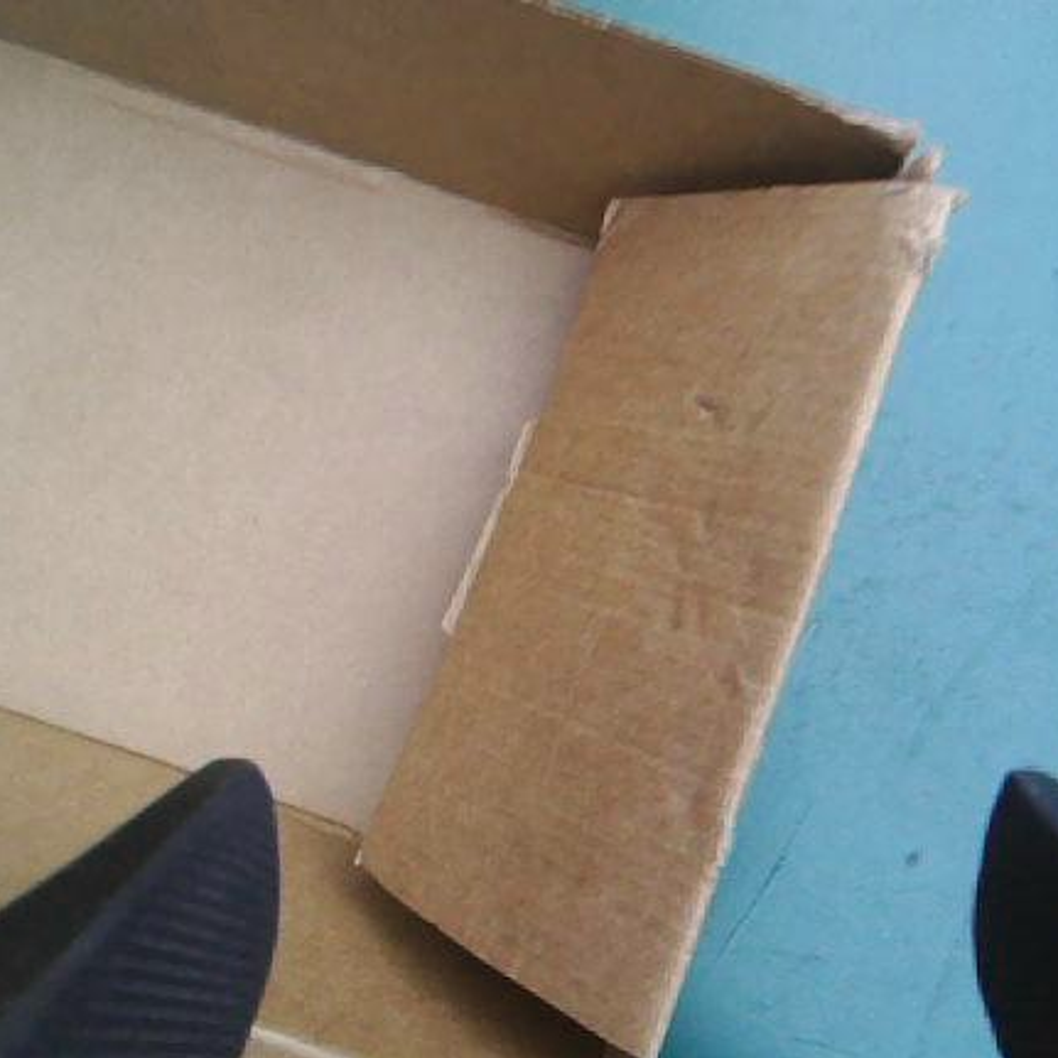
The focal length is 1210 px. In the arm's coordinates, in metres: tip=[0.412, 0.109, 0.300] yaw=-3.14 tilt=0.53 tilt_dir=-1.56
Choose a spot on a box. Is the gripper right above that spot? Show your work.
Box: at (283, 342)
Where the gripper would land: (621, 800)
Gap right in the image ≈ -0.098 m
Gap up in the image ≈ 0.121 m
Image right, in the arm's axes = (cos(yaw), sin(yaw)) = (cos(-3.14), sin(-3.14)) = (-1.000, -0.002)
Image up, in the arm's axes = (-sin(yaw), cos(yaw)) = (0.002, -1.000)
Move = gap right × image right + gap up × image up = -0.098 × (-1.000, -0.002) + 0.121 × (0.002, -1.000) = (0.098, -0.121) m
Target = tip + move = (0.412, 0.109) + (0.098, -0.121) = (0.510, -0.012) m
Length of the move = √(0.098² + (-0.121)²) = 0.156 m
Lined up (within 0.02 m)? 0.156 ≥ 0.02, so no
